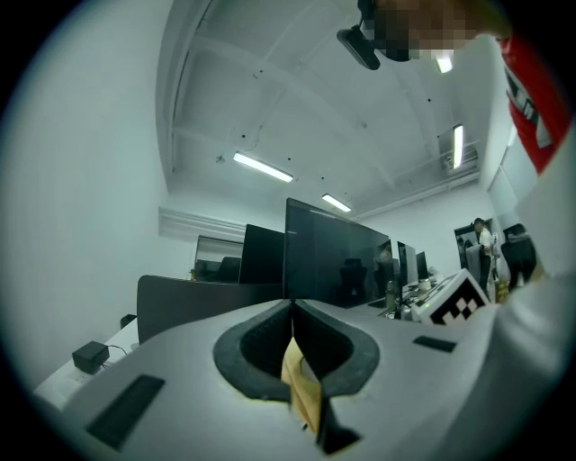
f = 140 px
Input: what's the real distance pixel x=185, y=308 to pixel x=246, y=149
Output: 308 cm
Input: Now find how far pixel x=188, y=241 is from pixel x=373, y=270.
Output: 343 cm
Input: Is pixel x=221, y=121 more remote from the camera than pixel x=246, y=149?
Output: Nope
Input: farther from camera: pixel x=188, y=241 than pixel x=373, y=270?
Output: Yep
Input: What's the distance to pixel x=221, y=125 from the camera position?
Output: 202 cm
